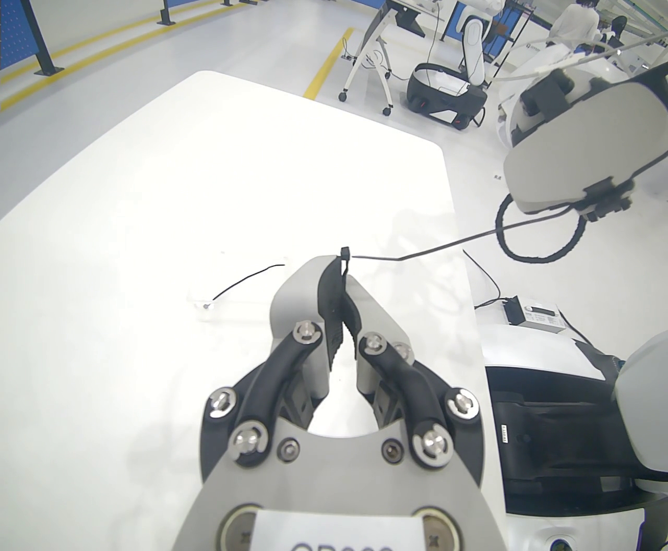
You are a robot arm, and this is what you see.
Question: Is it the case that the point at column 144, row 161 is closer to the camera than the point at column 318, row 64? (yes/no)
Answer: Yes.

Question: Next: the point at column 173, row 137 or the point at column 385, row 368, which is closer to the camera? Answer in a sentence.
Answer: Checking the point at column 173, row 137 against the point at column 385, row 368, the one with less depth is the point at column 385, row 368.

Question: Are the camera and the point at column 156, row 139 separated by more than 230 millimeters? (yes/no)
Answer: Yes.

